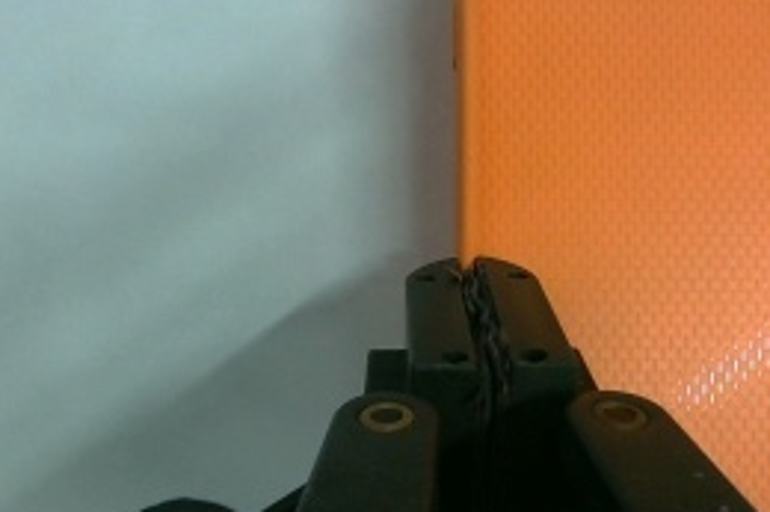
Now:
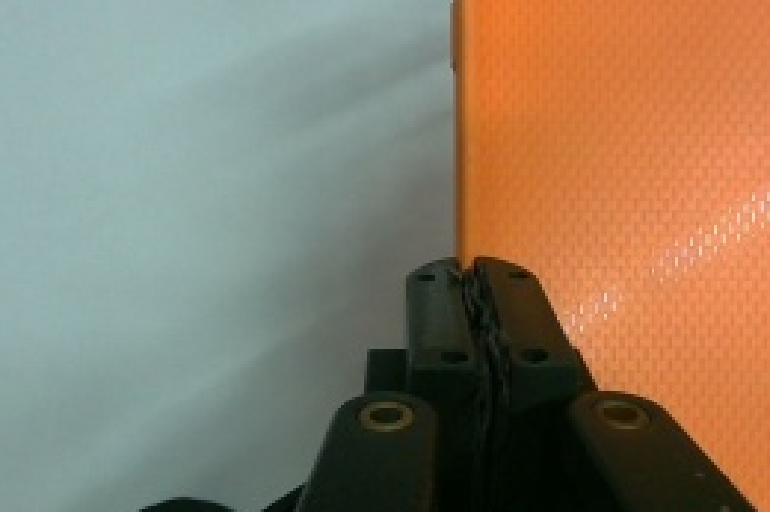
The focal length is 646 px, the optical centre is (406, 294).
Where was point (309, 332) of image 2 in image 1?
[350, 169]
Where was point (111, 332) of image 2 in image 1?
[87, 185]
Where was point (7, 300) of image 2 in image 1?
out of view
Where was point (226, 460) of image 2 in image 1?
[261, 340]
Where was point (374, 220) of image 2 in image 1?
[422, 9]
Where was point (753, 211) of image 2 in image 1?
moved
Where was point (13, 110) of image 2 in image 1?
out of view
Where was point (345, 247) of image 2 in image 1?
[386, 49]
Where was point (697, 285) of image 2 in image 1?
moved
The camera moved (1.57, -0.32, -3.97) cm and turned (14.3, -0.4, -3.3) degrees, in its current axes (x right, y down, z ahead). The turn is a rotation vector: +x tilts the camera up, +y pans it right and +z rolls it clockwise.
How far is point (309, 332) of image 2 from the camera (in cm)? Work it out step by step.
Match in image 1: (350, 169)
Lens distortion: small
Corrected for the turn = (350, 169) rotated by (-14.3, 0.4, 3.3) degrees = (358, 329)
Shift in x = 358 - 309 = 49 px
Pixels from centre = 358 - 406 = -48 px
Depth = (focal length · move right - pixels from centre · move ahead) / shift = (646 · 1.57 - (-48) · (-3.97)) / 49 = (1014.22 - 190.56) / 49 = 823.66 / 49 = 16.8 cm
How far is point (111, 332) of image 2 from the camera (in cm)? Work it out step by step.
Match in image 1: (87, 185)
Lens distortion: small
Corrected for the turn = (87, 185) rotated by (-14.3, 0.4, 3.3) degrees = (99, 330)
Shift in x = 99 - 111 = -12 px
Pixels from centre = 99 - 406 = -307 px
Depth = (focal length · move right - pixels from centre · move ahead) / shift = (646 · 1.57 - (-307) · (-3.97)) / (-12) = (1014.22 - 1218.79) / (-12) = -204.57 / (-12) = 17.0 cm
